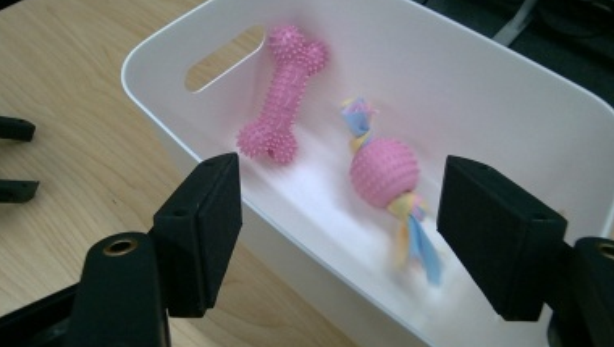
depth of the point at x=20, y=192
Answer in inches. 11.8in
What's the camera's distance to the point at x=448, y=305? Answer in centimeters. 26.5cm
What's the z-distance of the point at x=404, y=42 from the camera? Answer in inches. 10.4in
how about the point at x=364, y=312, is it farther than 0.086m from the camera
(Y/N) Y
